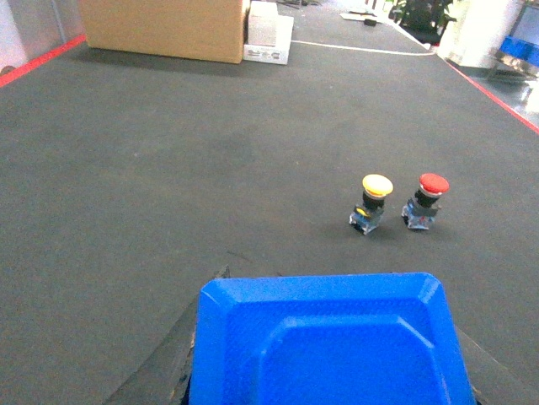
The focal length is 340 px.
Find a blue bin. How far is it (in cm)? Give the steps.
Position in the image: (369, 339)
Endpoints: (196, 339), (456, 339)
Apparent span = 456 - 196 = 260 px
Physical span: about 4.9 cm
Distance = focal length * physical span / apparent span = 340 * 4.9 / 260 = 6.4 cm
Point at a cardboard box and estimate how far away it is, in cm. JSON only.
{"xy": [275, 54], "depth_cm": 105.7}
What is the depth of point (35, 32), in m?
0.917
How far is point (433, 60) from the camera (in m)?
1.320
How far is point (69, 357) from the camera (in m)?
0.315
